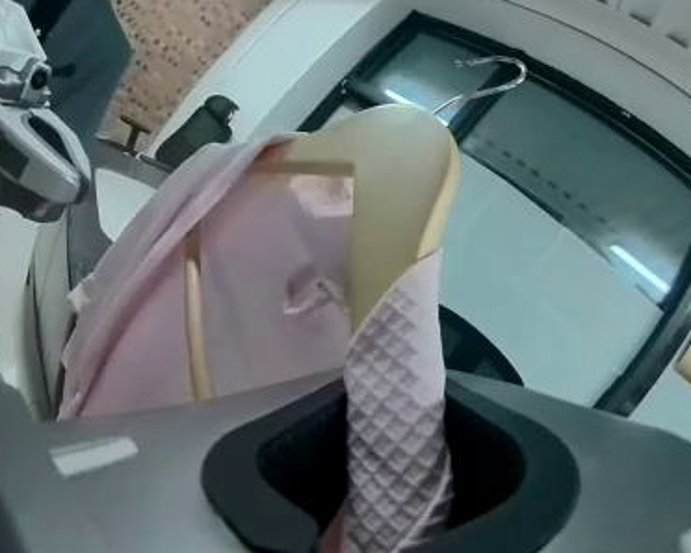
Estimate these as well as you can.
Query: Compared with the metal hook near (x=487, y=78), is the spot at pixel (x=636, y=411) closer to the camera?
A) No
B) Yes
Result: B
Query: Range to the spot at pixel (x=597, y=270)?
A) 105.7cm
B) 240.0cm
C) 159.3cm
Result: A
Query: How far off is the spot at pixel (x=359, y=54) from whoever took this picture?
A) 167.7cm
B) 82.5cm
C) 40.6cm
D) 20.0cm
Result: A
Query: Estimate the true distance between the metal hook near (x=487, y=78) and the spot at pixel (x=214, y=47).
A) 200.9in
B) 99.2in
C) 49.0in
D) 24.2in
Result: B
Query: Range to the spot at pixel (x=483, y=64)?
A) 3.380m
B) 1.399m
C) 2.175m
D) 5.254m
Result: B
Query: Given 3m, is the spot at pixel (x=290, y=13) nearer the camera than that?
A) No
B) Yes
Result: B
